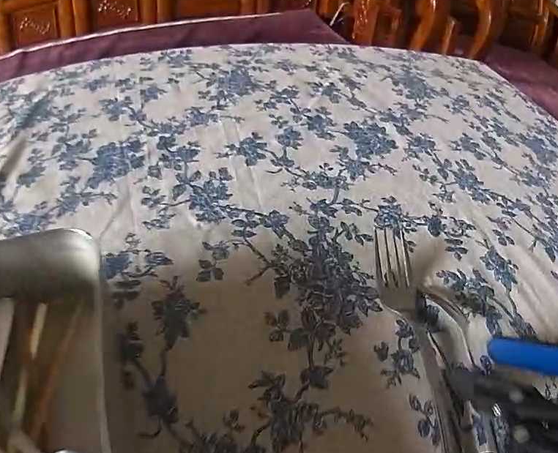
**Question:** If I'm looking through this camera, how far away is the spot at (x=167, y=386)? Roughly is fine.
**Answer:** ~21 cm

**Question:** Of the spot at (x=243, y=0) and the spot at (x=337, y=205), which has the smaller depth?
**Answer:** The spot at (x=337, y=205)

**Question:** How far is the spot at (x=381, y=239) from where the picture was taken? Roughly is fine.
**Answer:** ~31 cm

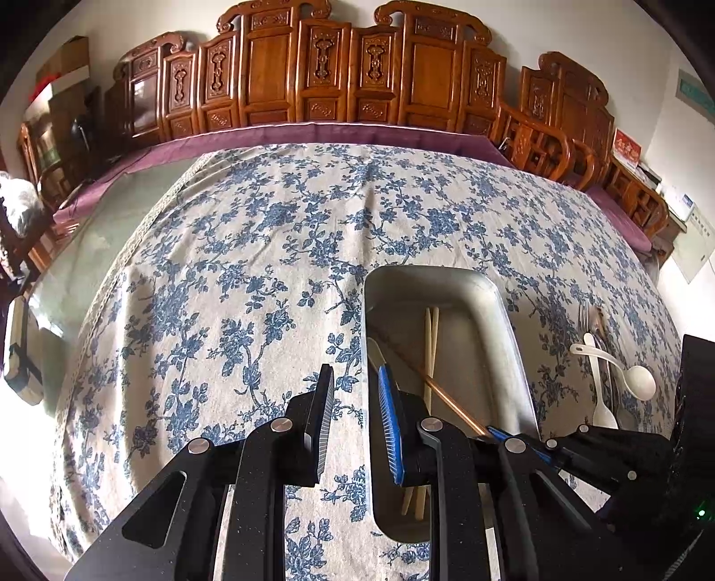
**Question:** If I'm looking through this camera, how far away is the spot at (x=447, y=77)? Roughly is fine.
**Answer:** ~84 cm

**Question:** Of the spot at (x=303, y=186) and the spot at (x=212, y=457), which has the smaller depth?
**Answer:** The spot at (x=212, y=457)

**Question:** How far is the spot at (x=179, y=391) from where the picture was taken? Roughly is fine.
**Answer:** ~20 cm

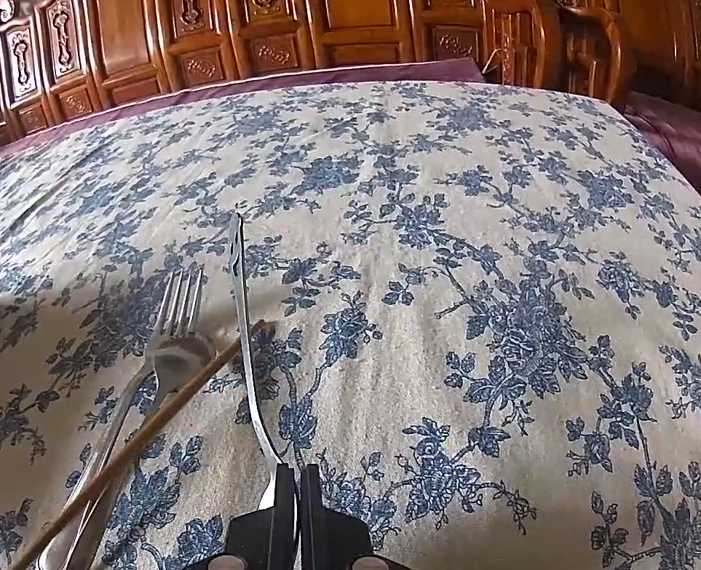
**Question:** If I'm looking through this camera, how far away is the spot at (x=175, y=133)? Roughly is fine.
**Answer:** ~50 cm

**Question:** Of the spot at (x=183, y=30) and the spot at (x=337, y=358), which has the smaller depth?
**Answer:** The spot at (x=337, y=358)

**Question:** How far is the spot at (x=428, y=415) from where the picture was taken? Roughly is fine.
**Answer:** ~18 cm

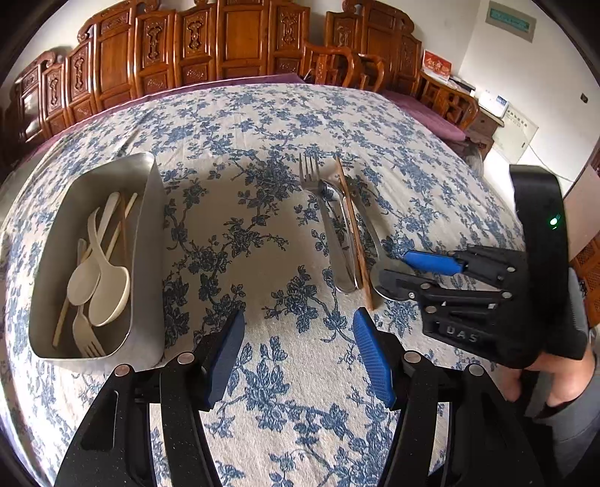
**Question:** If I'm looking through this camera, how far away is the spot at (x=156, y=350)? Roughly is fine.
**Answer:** ~13 cm

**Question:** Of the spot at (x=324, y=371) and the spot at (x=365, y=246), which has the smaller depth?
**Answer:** The spot at (x=324, y=371)

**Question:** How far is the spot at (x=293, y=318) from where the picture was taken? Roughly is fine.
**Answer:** ~17 cm

